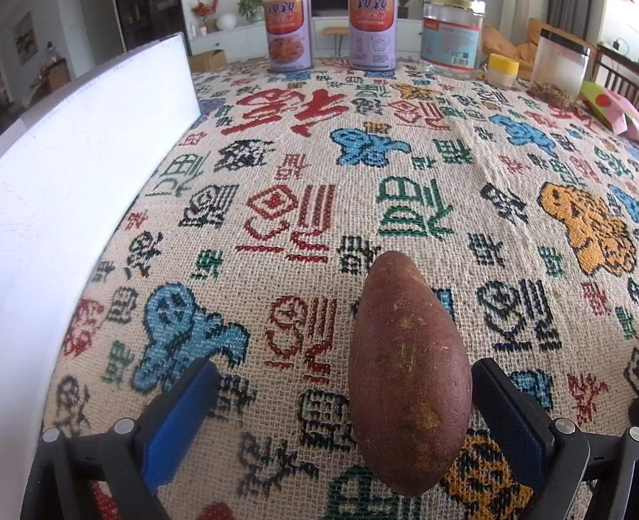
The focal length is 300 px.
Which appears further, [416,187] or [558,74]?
[558,74]

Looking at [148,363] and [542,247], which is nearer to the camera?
[148,363]

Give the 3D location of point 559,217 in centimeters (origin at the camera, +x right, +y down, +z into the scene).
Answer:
(15.9, -3.1, 15.5)

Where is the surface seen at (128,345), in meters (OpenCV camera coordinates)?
(-0.094, 0.040, 0.122)

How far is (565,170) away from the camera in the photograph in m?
0.190

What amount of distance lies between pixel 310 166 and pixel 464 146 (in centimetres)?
12.1

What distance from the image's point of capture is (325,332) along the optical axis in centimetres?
12.1

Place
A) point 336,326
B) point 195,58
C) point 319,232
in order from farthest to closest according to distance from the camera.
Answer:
point 195,58
point 319,232
point 336,326

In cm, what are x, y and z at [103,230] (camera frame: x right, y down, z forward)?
(-14.5, -2.1, 16.4)

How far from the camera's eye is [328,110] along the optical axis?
0.257 m

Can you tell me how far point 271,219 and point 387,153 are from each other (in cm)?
9.9

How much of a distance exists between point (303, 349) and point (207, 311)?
0.161 ft

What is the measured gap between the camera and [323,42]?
2.081 m

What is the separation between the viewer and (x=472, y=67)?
318 mm

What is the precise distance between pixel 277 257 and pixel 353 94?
22.4cm

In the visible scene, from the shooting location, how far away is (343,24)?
1967 mm

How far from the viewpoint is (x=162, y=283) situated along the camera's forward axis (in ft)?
0.472

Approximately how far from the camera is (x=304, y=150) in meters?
0.212

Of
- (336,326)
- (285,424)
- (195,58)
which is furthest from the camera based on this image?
(195,58)

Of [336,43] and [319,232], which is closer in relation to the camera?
[319,232]

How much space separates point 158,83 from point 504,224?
281 millimetres

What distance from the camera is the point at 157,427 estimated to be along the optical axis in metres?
0.064

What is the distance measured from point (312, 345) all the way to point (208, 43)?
9.978ft
